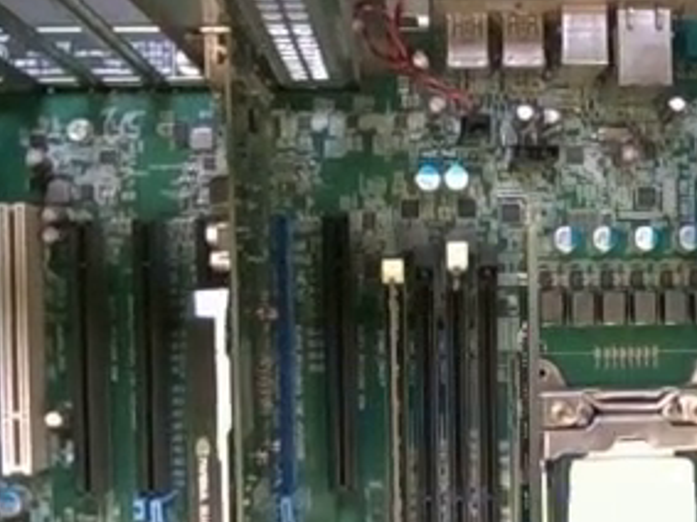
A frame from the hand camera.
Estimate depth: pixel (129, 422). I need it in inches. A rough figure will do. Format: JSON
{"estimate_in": 13}
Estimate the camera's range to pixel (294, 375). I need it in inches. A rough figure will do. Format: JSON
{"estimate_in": 13}
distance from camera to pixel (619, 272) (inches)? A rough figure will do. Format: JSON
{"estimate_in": 13}
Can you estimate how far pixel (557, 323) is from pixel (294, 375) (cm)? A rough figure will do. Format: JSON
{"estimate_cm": 9}
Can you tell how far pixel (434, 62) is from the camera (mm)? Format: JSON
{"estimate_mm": 324}
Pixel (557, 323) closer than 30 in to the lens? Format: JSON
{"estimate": true}
